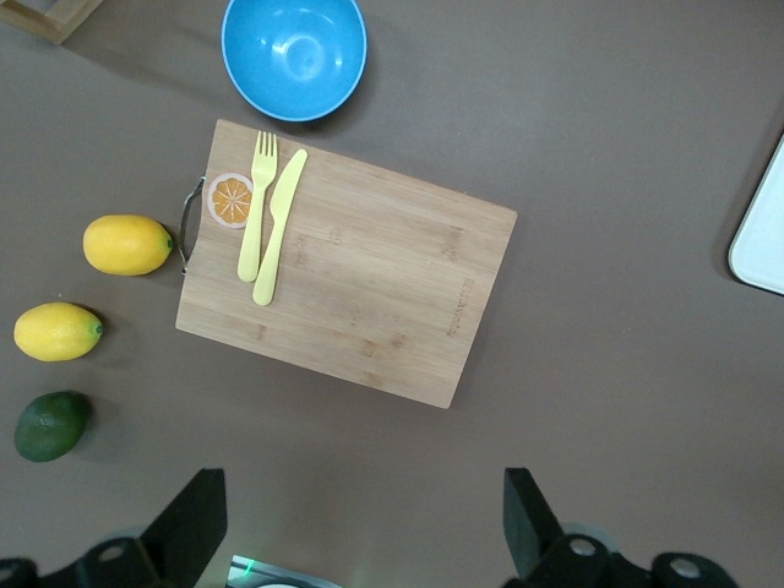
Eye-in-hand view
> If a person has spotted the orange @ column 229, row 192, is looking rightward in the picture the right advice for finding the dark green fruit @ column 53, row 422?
No
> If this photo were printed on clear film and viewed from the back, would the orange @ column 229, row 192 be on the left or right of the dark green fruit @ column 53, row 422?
Left
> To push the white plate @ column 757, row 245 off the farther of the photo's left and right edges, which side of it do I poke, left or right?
Right
